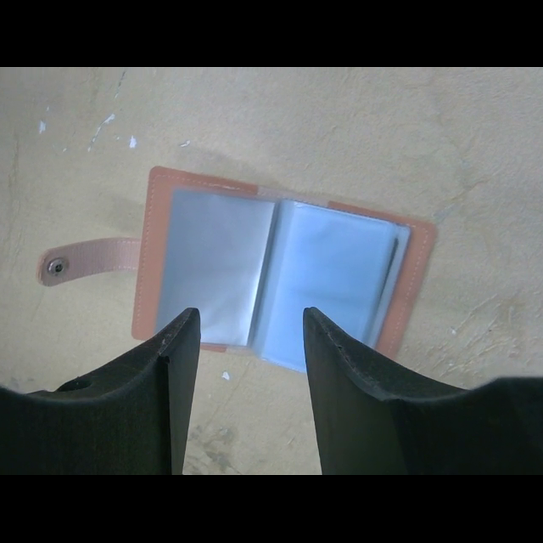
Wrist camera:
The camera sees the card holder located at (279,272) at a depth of 0.211 meters.
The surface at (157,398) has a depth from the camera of 0.082 meters.
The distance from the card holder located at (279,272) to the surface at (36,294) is 0.197 meters.
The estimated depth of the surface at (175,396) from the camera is 0.098 meters.
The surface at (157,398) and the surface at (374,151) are 0.169 meters apart.
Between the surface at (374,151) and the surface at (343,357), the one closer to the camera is the surface at (343,357).
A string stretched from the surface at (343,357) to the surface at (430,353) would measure 0.143 meters.
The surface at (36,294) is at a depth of 0.274 meters.
